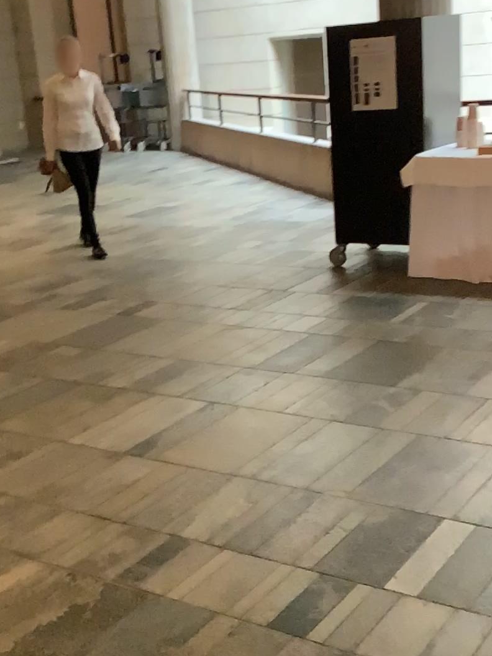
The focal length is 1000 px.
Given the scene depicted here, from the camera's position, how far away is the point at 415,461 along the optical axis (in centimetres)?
351

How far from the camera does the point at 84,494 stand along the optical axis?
136 inches

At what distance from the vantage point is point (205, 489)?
11.2 ft

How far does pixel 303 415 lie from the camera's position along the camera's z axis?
4028 mm

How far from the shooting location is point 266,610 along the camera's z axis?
105 inches

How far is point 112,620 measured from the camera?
2.66 metres

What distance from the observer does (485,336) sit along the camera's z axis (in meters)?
4.87
